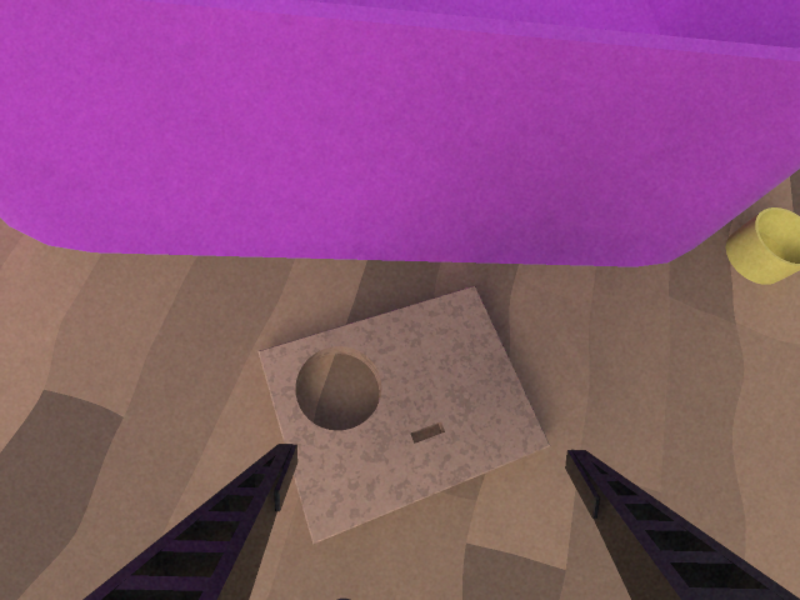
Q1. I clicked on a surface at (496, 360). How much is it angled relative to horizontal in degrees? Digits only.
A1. 0

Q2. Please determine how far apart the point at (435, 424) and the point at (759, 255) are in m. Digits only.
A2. 0.178

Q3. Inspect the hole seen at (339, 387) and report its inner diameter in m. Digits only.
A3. 0.033

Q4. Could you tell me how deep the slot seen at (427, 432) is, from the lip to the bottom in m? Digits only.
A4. 0.005

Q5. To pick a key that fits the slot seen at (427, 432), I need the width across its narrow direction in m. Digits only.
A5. 0.004

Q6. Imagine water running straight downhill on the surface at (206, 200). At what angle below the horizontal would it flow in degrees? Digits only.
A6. 90

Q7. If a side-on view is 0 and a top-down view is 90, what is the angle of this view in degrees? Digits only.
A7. 65

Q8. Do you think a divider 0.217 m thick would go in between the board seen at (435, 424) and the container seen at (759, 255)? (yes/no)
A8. No.

